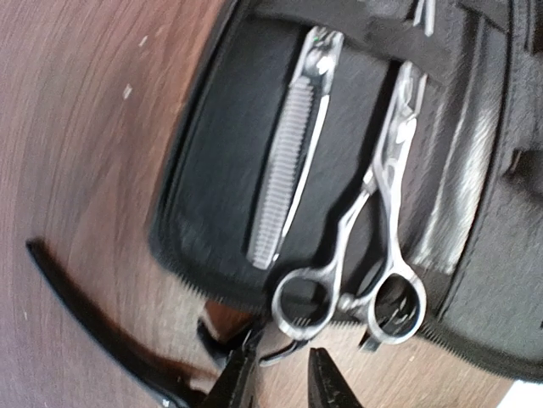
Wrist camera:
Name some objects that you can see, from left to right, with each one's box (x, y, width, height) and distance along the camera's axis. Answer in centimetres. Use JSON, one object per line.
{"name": "black zippered case", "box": [149, 0, 394, 382], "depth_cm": 9.8}
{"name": "silver razor comb", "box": [247, 26, 97, 243], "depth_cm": 8.9}
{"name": "silver scissors", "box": [272, 0, 163, 344], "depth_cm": 9.4}

